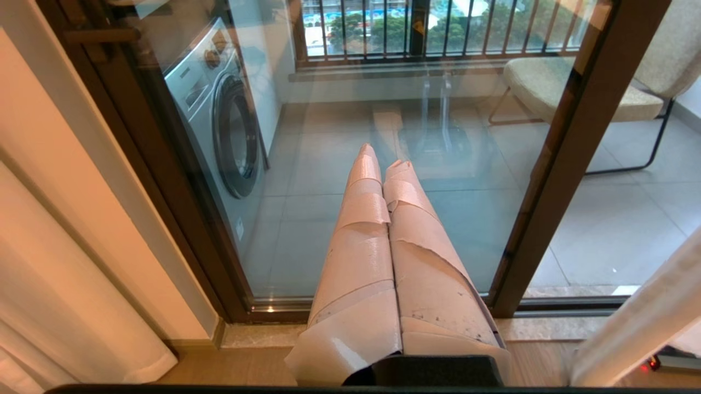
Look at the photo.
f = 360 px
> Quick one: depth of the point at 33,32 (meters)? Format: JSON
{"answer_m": 0.548}
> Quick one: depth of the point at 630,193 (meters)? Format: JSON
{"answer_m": 1.680}
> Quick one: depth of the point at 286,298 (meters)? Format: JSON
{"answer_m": 1.196}
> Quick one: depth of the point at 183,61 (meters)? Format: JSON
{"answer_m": 0.642}
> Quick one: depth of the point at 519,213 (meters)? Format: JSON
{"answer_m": 0.894}
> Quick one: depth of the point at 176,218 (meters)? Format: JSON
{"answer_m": 0.866}
